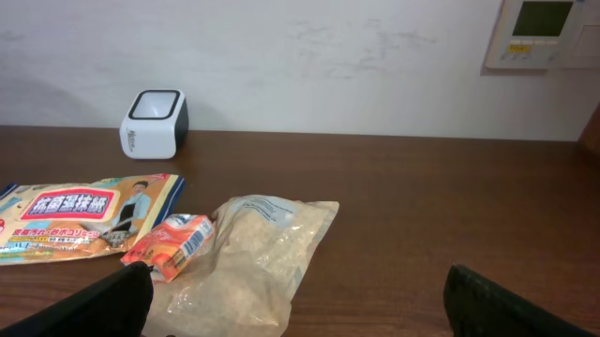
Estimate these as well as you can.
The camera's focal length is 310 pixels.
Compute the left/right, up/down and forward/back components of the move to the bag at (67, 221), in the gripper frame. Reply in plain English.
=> Move 25.0 centimetres to the left, 11.8 centimetres down and 19.9 centimetres forward.
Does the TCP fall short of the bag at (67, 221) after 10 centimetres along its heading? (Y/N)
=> Y
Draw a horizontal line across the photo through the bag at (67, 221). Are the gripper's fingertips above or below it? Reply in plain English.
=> In the photo, the gripper's fingertips are below the bag at (67, 221).
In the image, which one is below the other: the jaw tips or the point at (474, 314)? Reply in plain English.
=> The point at (474, 314) appears below the jaw tips in the image.
